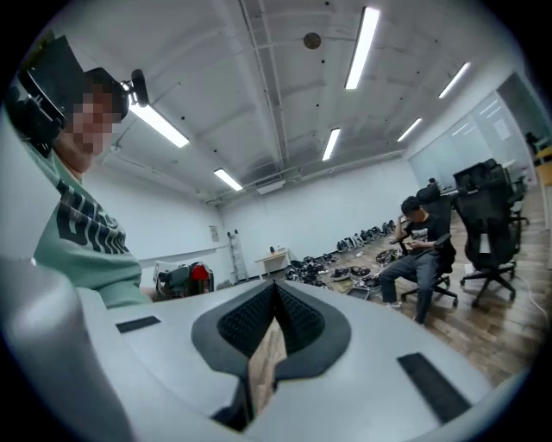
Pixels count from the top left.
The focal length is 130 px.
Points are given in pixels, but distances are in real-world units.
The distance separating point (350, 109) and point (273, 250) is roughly 16.0 feet.
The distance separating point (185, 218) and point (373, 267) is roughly 15.0 feet.
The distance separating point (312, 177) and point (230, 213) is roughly 10.9 feet.
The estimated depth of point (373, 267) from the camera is 7.3 feet.
